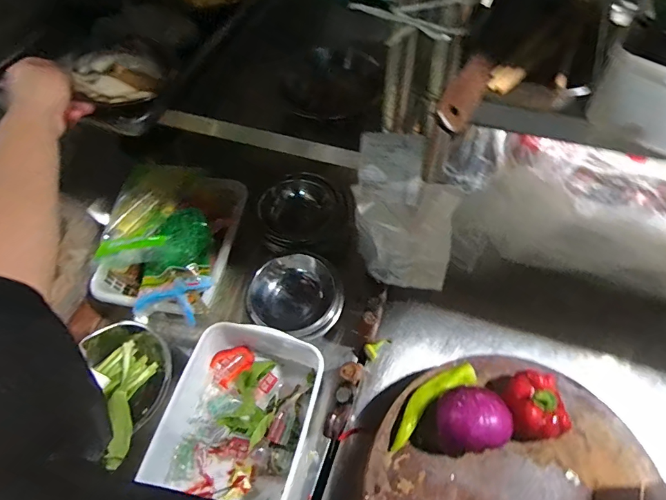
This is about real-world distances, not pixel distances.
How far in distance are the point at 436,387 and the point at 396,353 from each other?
0.421 feet

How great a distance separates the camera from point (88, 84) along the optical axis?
57.5cm

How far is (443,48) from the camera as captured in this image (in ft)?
1.394

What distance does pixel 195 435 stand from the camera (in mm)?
708

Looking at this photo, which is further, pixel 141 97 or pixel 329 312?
pixel 329 312

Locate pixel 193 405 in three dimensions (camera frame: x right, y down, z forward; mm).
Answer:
(-242, 268, 725)

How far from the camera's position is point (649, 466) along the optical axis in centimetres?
60.2

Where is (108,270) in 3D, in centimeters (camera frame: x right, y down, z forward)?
(-43.6, 4.0, 81.5)

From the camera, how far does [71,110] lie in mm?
552

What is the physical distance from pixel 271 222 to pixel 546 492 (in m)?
0.641

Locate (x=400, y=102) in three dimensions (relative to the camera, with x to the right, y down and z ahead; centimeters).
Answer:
(7.8, -17.0, 48.5)

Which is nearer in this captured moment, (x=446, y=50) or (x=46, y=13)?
(x=446, y=50)

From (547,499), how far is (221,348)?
0.552 m

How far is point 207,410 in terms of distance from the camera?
73.4 cm

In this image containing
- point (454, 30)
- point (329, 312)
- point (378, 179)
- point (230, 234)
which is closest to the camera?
point (454, 30)

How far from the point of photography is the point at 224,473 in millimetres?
711

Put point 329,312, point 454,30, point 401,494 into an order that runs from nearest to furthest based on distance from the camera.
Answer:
point 454,30 → point 401,494 → point 329,312

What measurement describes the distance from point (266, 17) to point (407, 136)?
0.471 m

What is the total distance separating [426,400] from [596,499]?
25.7 cm

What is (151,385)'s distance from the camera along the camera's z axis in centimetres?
76.7

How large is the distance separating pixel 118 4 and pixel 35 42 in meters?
0.182

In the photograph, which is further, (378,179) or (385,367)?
(385,367)

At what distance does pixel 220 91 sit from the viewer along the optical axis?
2.672 ft
